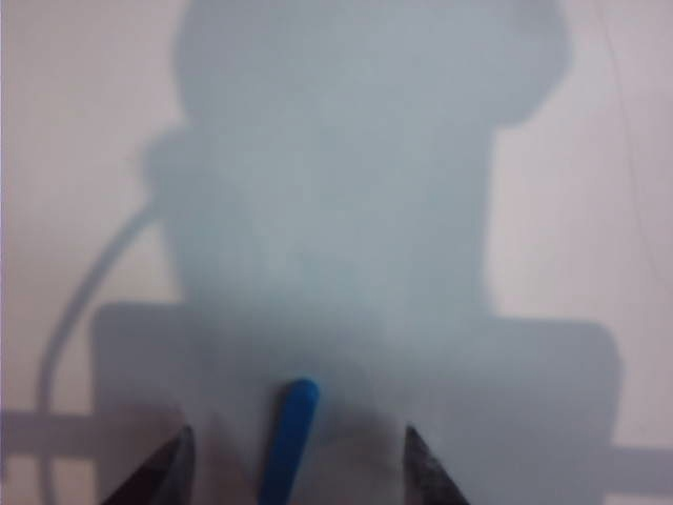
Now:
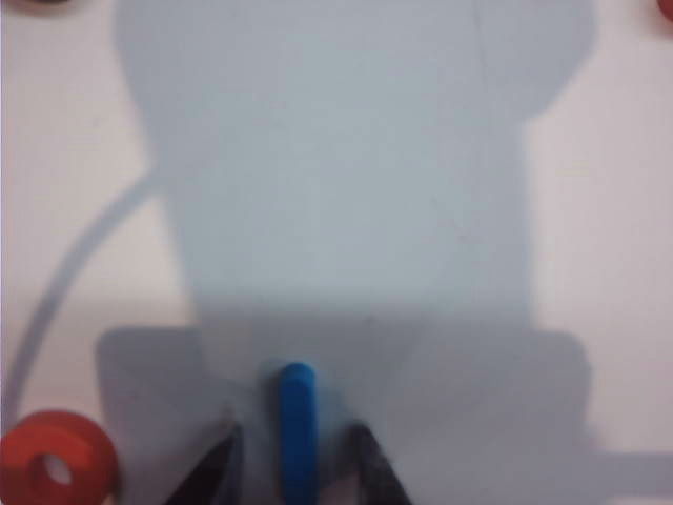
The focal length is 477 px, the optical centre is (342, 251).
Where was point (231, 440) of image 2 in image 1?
on the gripper
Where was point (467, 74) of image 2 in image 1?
out of view
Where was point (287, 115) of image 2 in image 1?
out of view
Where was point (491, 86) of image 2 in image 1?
out of view
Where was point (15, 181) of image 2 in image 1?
out of view
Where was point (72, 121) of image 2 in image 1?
out of view
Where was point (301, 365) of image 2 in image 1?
moved
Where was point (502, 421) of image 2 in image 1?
out of view
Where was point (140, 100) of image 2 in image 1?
out of view
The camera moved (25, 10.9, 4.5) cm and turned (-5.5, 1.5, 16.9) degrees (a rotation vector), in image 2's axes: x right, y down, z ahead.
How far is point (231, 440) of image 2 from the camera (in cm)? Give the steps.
Match in image 1: it moves with the camera, so can't triangulate
Depth ≈ 8.9 cm
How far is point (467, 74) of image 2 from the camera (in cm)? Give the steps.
Match in image 1: out of view, so can't triangulate
Depth ≈ 8.2 cm
